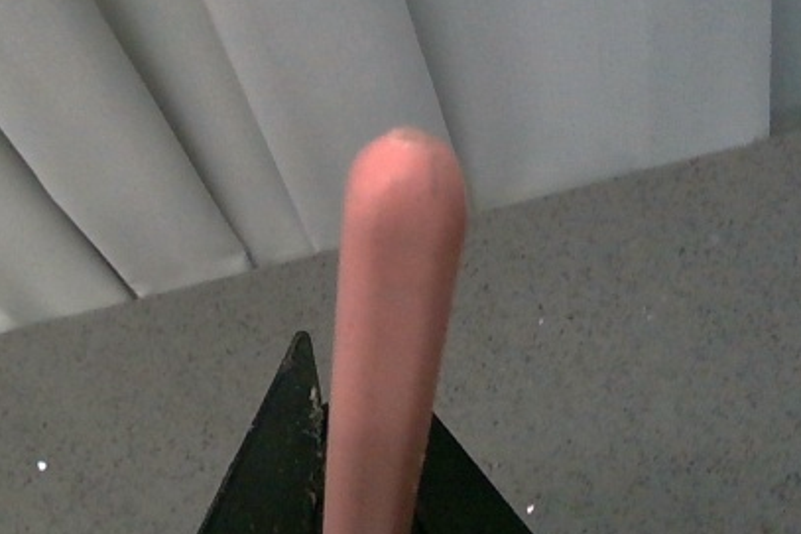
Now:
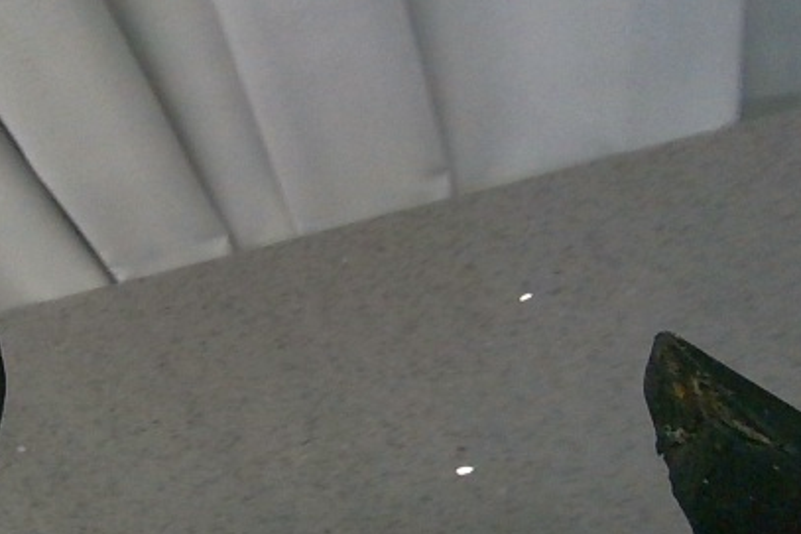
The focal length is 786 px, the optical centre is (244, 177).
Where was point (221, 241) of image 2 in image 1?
[238, 258]
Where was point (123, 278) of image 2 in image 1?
[142, 294]
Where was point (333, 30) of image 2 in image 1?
[339, 55]
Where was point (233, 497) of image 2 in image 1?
hidden
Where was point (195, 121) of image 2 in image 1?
[207, 142]
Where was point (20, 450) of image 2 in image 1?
[41, 465]
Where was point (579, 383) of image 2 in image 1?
[592, 413]
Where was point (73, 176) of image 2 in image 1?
[87, 199]
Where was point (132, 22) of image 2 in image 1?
[140, 48]
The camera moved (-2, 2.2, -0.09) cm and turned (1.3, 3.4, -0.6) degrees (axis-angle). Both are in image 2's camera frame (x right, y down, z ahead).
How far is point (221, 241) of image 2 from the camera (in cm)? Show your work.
Same point in image 1: (238, 258)
Lens distortion: small
Corrected for the turn = (238, 258) rotated by (-1.3, -3.4, 0.6) degrees = (190, 276)
Shift in y = 276 - 241 = 35 px
Pixels from centre = 276 - 177 = 99 px
Depth = (focal length * move down - pixels from centre * move ahead) / shift = (786 * 2.2 - 99 * (-0.09)) / 35 = (1729.2 - (-8.91)) / 35 = 1738.11 / 35 = 49.7 cm
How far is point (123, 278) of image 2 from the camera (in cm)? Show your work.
Same point in image 1: (142, 294)
Lens distortion: small
Corrected for the turn = (142, 294) rotated by (-1.3, -3.4, 0.6) degrees = (92, 312)
Shift in y = 312 - 278 = 34 px
Pixels from centre = 312 - 177 = 135 px
Depth = (focal length * move down - pixels from centre * move ahead) / shift = (786 * 2.2 - 135 * (-0.09)) / 34 = (1729.2 - (-12.15)) / 34 = 1741.35 / 34 = 51.2 cm
